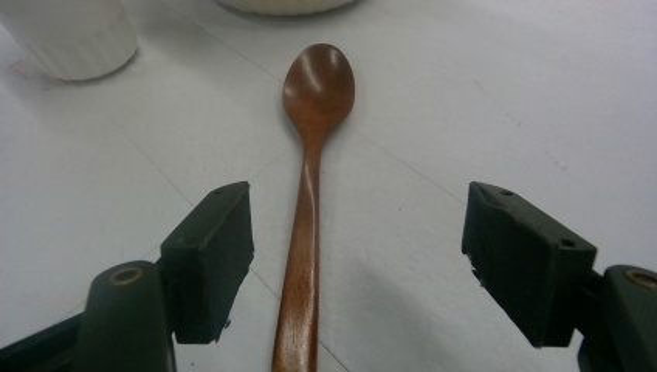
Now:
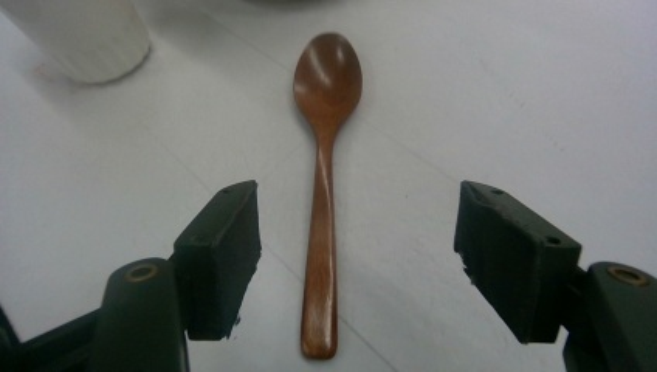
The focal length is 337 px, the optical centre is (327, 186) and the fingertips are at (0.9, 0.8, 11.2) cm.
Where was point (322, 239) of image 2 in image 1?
[304, 251]
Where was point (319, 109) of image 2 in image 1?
[309, 115]
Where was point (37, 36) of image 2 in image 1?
[14, 24]
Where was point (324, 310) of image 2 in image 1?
[301, 333]
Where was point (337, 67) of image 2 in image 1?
[329, 77]
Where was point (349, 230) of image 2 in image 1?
[335, 242]
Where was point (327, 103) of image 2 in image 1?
[317, 110]
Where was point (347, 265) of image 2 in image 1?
[332, 282]
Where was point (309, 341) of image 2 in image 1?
[281, 369]
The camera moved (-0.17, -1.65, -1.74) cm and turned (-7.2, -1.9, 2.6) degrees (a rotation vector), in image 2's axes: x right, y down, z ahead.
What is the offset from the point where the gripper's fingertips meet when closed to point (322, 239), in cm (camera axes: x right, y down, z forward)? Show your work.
In image 1: (304, 251)
Lens distortion: small
With the camera's turn undone = (304, 251) rotated by (7.2, 1.9, -2.6) degrees = (317, 209)
Disparity in y = 209 − 239 = -30 px
Pixels from centre = 209 − 186 = 23 px
Depth = (focal length × move down − pixels from centre × move ahead) / disparity = (337 × (-1.65) − 23 × (-1.74)) / (-30) = (-556.05 − (-40.02)) / (-30) = -516.03 / (-30) = 17.2 cm
Right of the camera = (x − centre x) × depth / focal length = (322 − 327) × 17.2 / 337 = -0.3 cm
Down from the camera = (y − centre y) × depth / focal length = (239 − 186) × 17.2 / 337 = 2.7 cm
From the fingertips = (right, down, depth) − fingertips = (-0.3, 2.7, 17.2) − (0.9, 0.8, 11.2) = (-1.2, 1.9, 6.0) cm
If I closed now, would that point be between the fingertips? no
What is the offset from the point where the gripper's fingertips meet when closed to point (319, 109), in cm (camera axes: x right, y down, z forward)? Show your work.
In image 1: (309, 115)
Lens distortion: small
With the camera's turn undone = (309, 115) rotated by (7.2, 1.9, -2.6) degrees = (315, 70)
Disparity in y = 70 − 109 = -39 px
Pixels from centre = 70 − 186 = -116 px
Depth = (focal length × move down − pixels from centre × move ahead) / disparity = (337 × (-1.65) − (-116) × (-1.74)) / (-39) = (-556.05 − 201.84) / (-39) = -757.89 / (-39) = 19.4 cm
Right of the camera = (x − centre x) × depth / focal length = (319 − 327) × 19.4 / 337 = -0.5 cm
Down from the camera = (y − centre y) × depth / focal length = (109 − 186) × 19.4 / 337 = -4.4 cm
From the fingertips = (right, down, depth) − fingertips = (-0.5, -4.4, 19.4) − (0.9, 0.8, 11.2) = (-1.4, -5.2, 8.2) cm
If I closed now, would that point be between the fingertips? no
